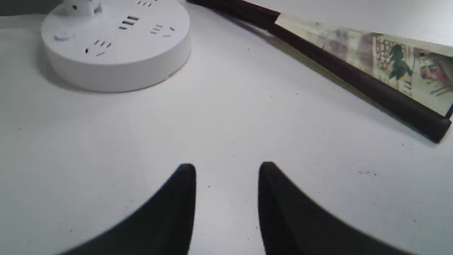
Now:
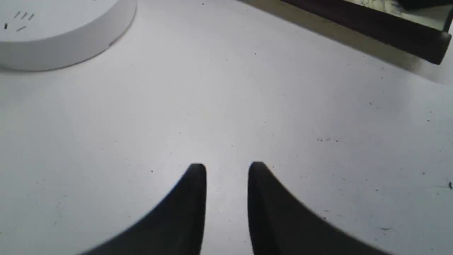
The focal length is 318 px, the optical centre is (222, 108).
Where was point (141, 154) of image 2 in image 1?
[198, 170]
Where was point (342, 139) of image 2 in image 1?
[380, 174]
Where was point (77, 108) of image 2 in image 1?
[140, 126]
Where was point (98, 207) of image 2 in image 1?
hidden
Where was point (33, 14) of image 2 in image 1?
[110, 43]
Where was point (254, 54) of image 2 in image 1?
[296, 94]
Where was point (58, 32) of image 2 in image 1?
[133, 60]
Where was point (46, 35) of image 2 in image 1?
[122, 62]
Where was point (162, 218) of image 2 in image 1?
on the gripper
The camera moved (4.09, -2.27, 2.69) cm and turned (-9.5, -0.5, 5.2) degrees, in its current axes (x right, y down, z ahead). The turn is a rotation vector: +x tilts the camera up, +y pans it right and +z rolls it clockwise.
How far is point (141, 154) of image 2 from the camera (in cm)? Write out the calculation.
Match in image 1: (198, 170)
Lens distortion: small
Without the rotation = (198, 170) rotated by (9.5, 0.5, -5.2) degrees = (204, 118)
Disparity in x = 204 - 141 = 63 px
Pixels from centre = 204 - 222 = -18 px
Depth = (focal length × move right - pixels from centre × move ahead) / disparity = (318 × 4.09 - (-18) × 2.69) / 63 = (1300.62 - (-48.42)) / 63 = 1349.04 / 63 = 21.4 cm
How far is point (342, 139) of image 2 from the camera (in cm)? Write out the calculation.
Match in image 1: (380, 174)
Lens distortion: small
Without the rotation = (380, 174) rotated by (9.5, 0.5, -5.2) degrees = (384, 106)
Disparity in x = 384 - 342 = 42 px
Pixels from centre = 384 - 222 = 162 px
Depth = (focal length × move right - pixels from centre × move ahead) / disparity = (318 × 4.09 - 162 × 2.69) / 42 = (1300.62 - 435.78) / 42 = 864.84 / 42 = 20.6 cm
